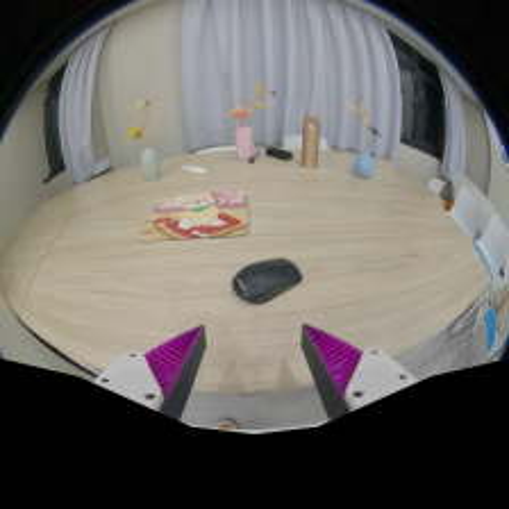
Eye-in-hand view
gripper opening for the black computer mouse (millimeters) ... 58
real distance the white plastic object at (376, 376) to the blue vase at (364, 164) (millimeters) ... 759
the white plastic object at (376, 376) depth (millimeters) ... 70
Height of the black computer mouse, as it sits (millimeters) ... 30
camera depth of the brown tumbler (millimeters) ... 577
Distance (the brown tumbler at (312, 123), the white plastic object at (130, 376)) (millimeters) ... 778
